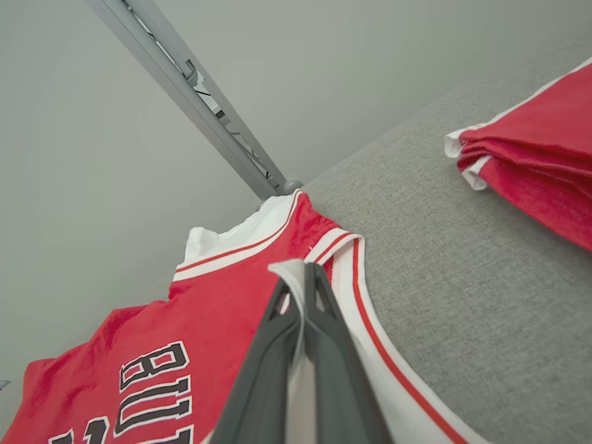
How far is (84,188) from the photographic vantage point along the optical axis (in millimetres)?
582

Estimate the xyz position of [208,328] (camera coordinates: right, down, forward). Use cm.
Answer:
(-6.5, 7.8, 21.9)

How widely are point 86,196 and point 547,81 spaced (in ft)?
2.285

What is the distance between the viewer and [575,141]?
0.378 ft

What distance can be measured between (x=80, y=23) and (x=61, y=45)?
46 millimetres

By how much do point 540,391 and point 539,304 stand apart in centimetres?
3.5

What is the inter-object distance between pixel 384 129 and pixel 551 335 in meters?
0.536

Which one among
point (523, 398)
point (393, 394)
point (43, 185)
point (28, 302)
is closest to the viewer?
point (523, 398)

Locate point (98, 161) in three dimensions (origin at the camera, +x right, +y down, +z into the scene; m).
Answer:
(-0.359, -0.109, 0.561)

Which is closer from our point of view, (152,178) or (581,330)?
(581,330)

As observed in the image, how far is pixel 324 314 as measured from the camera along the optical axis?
0.080 metres

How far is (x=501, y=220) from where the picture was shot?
0.509 feet

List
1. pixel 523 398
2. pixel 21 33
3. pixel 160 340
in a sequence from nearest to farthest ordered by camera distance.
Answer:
pixel 523 398, pixel 160 340, pixel 21 33

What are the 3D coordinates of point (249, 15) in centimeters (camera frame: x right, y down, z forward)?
(-7.1, -31.2, 47.9)

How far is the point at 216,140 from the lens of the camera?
571 millimetres

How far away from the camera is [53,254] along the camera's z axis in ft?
2.116

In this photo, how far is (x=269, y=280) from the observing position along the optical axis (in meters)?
0.222

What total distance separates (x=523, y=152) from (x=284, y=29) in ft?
1.522

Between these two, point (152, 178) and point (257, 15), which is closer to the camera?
point (257, 15)

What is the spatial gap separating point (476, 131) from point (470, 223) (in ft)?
0.171

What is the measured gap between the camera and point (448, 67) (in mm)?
545

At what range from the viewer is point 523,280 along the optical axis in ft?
0.422

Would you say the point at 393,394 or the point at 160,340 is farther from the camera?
the point at 160,340
